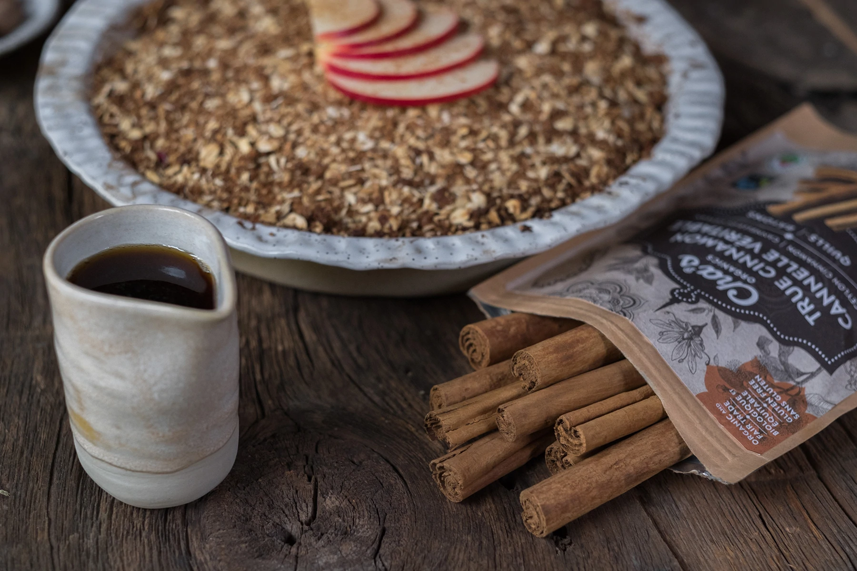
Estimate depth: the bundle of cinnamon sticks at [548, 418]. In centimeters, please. 43.8 cm
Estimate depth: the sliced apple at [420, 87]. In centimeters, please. 52.3 cm
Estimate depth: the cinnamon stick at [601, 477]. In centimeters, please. 42.2 cm
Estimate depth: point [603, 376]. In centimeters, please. 45.1 cm
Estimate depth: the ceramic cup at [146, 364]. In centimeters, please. 37.4 cm
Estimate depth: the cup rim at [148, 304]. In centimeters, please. 36.3 cm
